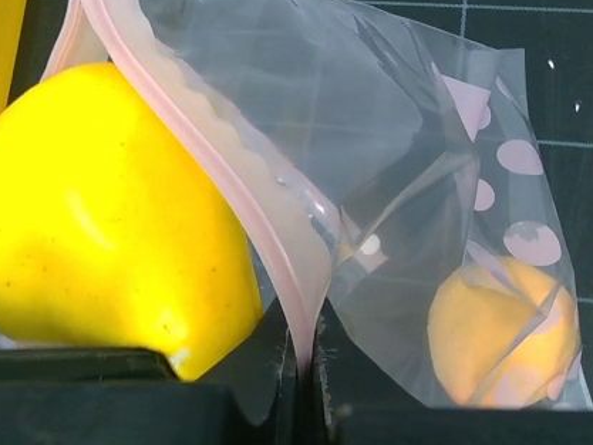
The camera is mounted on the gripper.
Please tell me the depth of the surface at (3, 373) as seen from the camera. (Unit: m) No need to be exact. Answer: 0.09 m
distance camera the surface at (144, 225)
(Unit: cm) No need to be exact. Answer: 11 cm
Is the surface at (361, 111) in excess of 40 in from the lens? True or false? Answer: False
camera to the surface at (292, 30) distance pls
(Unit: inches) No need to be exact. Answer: 17 in
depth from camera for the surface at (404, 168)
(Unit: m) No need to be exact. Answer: 0.39 m
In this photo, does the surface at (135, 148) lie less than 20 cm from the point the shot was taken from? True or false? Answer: True
